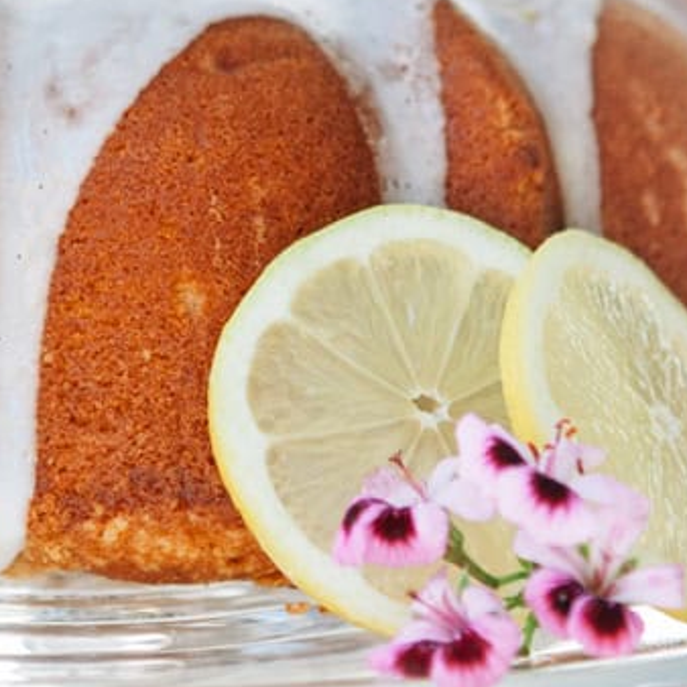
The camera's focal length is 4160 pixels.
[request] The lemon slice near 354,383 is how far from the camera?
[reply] 58.5 cm
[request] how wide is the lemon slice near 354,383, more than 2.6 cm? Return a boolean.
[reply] true
